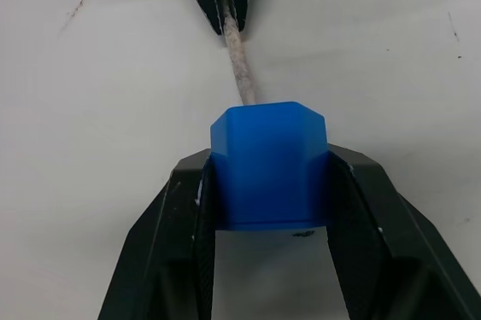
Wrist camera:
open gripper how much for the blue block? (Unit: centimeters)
2.7 centimeters.
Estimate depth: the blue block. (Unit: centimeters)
7.7 centimeters.
